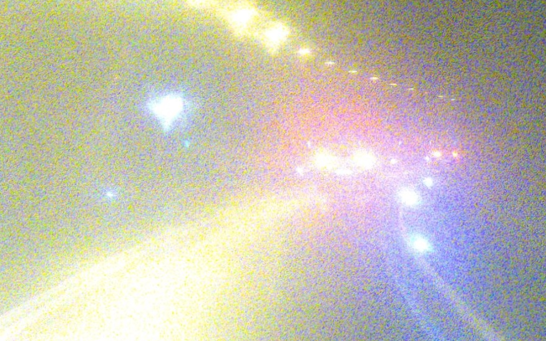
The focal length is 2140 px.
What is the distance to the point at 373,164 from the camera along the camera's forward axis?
6773 cm

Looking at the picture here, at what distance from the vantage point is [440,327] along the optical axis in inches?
717

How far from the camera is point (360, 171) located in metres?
67.7

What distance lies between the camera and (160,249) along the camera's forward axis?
29490 millimetres

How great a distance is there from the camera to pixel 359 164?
67794 mm

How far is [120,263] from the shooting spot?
86.4 feet

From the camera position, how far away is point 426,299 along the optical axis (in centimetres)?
2110

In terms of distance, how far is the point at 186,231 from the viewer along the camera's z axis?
36.0m
